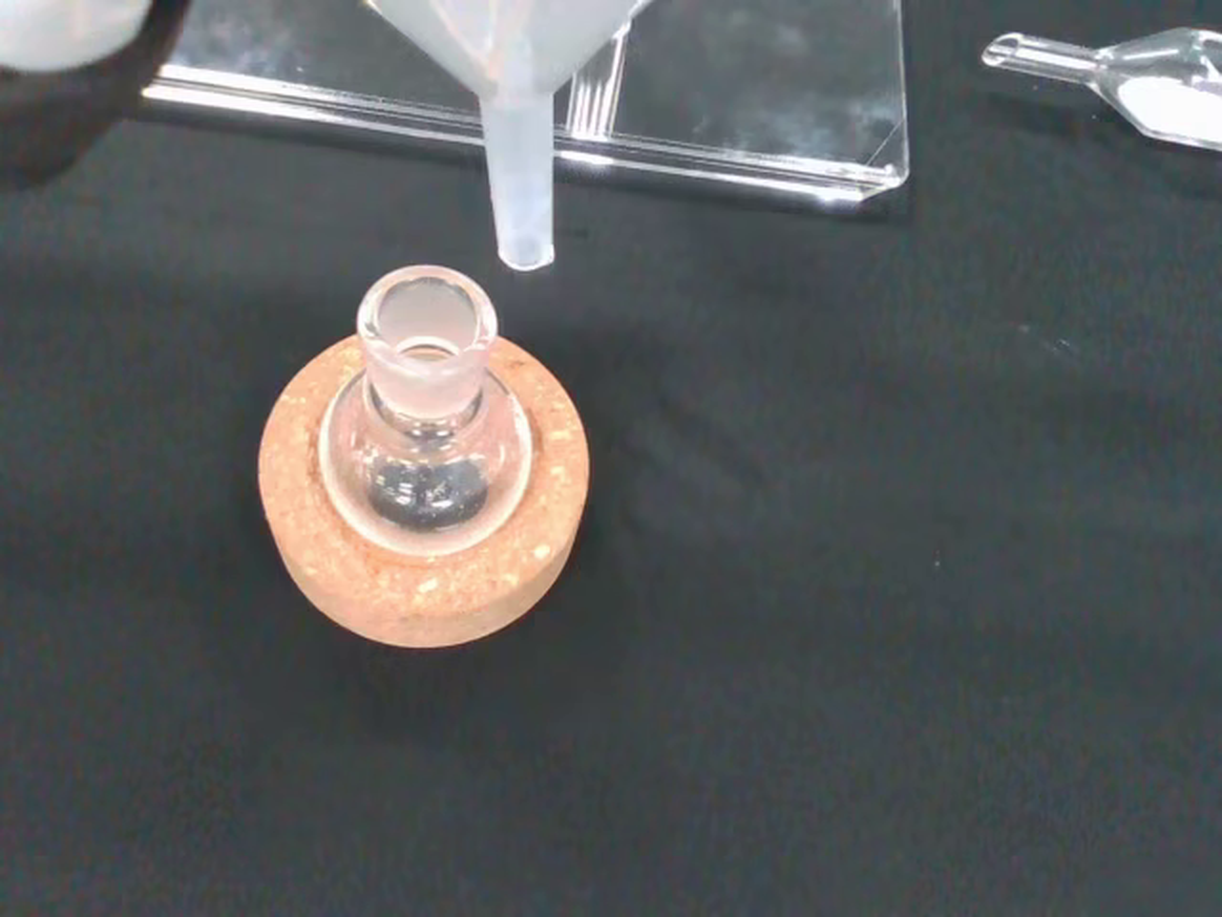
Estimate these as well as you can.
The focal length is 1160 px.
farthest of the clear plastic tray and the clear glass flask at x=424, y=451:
The clear plastic tray.
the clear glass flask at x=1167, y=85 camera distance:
0.40 metres.
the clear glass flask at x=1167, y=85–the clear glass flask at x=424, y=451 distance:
0.29 metres.
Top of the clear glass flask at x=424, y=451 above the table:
0.09 metres.
